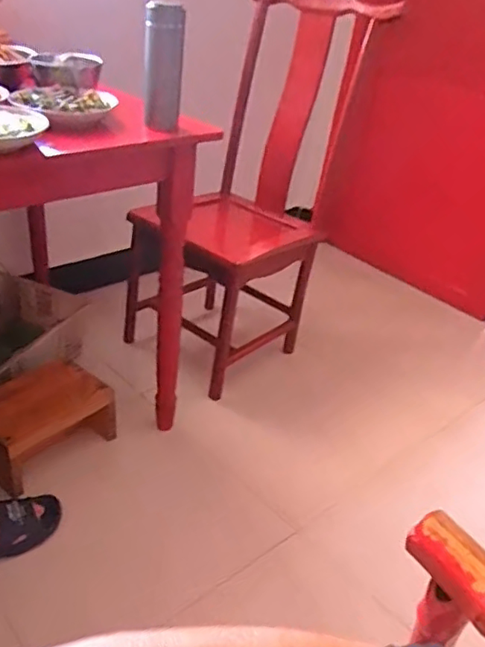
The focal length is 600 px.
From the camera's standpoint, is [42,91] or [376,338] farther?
[376,338]

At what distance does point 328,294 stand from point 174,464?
2.992 feet

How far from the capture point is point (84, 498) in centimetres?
139.8

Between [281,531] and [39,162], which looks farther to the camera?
[281,531]

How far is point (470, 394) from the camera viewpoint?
186.9cm

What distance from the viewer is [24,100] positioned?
1013 millimetres

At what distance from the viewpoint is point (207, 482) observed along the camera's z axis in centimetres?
144.0

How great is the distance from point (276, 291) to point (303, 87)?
57.2 cm

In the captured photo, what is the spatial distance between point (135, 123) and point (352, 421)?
1.09 meters

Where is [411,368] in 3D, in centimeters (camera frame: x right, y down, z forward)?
(53.2, 14.7, 193.8)

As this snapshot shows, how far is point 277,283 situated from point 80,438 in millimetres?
673

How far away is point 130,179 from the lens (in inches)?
42.41

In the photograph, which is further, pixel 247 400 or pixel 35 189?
pixel 247 400

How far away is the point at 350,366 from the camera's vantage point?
1897 mm

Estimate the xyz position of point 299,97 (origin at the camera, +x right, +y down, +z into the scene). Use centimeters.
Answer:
(15.7, -63.1, 175.2)

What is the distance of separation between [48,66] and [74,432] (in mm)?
816

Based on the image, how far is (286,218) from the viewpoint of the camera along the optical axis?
1.79 metres

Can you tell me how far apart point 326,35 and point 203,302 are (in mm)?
857

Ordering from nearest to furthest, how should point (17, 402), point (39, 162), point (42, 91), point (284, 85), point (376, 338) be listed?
point (39, 162) → point (42, 91) → point (17, 402) → point (284, 85) → point (376, 338)

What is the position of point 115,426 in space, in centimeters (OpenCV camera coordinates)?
(-31.5, 25.7, 144.7)

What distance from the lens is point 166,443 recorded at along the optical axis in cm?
149.5

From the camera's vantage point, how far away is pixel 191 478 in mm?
1449

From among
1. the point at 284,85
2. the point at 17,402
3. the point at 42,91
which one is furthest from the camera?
the point at 284,85
